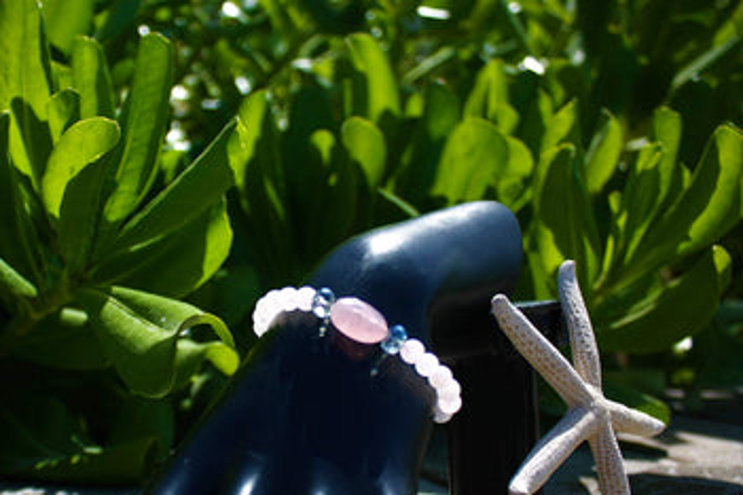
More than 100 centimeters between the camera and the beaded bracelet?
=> no
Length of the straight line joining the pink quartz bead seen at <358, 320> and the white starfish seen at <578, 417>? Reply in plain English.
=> Straight-line distance, the pink quartz bead seen at <358, 320> to the white starfish seen at <578, 417>: 10 centimeters.
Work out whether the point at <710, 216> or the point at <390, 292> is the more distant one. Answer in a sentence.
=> Checking the point at <710, 216> against the point at <390, 292>, the farther from the camera turns out to be the point at <710, 216>.
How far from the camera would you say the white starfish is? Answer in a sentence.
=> The z-distance from the camera to the white starfish is 47 centimeters.
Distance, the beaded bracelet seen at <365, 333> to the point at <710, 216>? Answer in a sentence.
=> The beaded bracelet seen at <365, 333> and the point at <710, 216> are 23 centimeters apart.
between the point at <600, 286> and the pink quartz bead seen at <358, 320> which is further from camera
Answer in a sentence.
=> Out of the point at <600, 286> and the pink quartz bead seen at <358, 320>, the one further from the camera is the point at <600, 286>.
